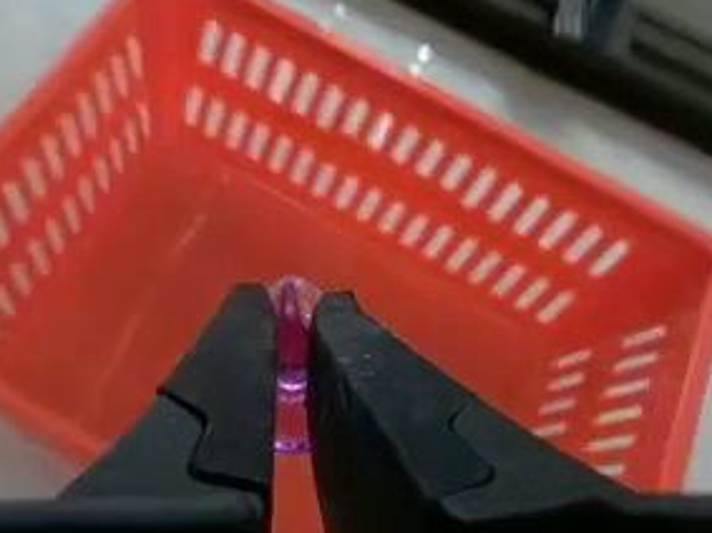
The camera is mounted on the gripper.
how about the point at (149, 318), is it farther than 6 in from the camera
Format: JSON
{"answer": true}
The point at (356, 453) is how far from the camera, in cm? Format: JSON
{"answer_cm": 8.2}
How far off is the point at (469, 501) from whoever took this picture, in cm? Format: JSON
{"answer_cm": 6.2}
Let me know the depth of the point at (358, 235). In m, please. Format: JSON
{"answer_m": 0.234}
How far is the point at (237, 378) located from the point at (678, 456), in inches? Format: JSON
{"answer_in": 4.8}
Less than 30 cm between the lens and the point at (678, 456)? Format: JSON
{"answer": true}
